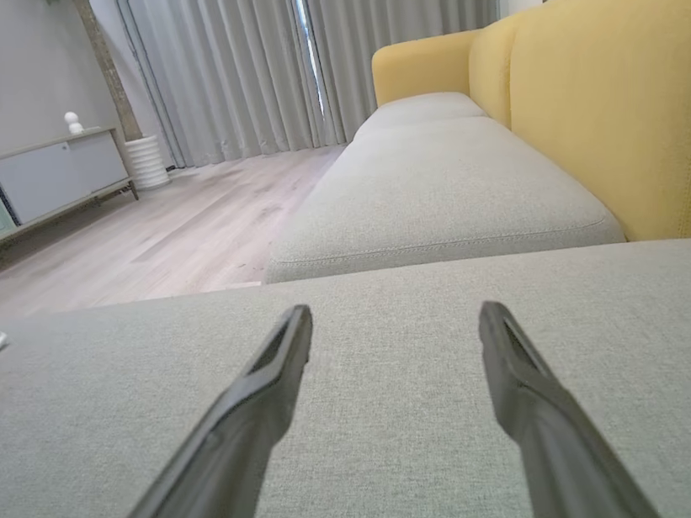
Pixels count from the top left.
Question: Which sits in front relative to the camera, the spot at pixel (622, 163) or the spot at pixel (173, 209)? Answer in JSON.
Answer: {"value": "spot at pixel (622, 163)"}

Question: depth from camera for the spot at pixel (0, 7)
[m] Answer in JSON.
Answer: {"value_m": 2.60}

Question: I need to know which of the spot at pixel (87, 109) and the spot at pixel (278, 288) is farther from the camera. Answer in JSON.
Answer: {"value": "spot at pixel (87, 109)"}

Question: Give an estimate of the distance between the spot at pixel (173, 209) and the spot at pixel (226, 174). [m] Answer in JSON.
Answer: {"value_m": 0.82}

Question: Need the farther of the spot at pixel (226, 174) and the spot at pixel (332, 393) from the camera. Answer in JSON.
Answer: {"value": "spot at pixel (226, 174)"}

